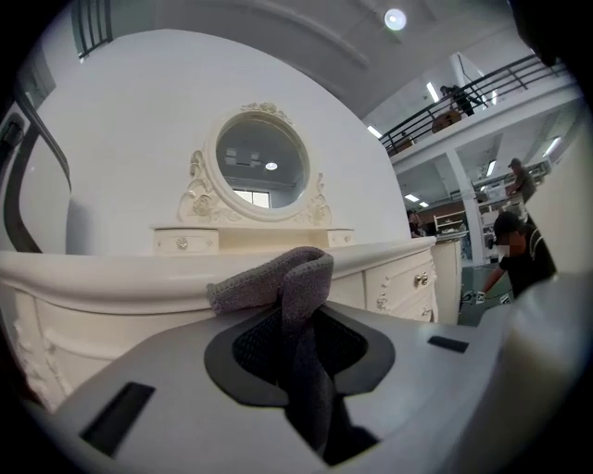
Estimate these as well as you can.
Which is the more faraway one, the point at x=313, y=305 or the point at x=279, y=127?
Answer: point at x=279, y=127
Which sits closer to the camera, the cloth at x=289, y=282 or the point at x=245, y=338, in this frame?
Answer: point at x=245, y=338
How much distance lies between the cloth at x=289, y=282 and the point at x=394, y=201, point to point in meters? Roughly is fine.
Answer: 1.63
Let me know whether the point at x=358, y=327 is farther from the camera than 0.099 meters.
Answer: no
